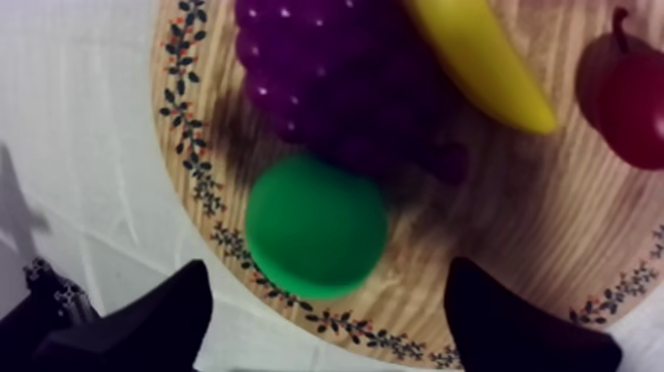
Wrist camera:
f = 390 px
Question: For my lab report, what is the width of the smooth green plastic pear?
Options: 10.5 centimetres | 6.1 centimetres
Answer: 6.1 centimetres

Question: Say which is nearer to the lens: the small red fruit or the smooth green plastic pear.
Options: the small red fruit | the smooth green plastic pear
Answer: the small red fruit

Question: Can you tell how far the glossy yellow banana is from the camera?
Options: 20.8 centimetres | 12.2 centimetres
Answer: 12.2 centimetres

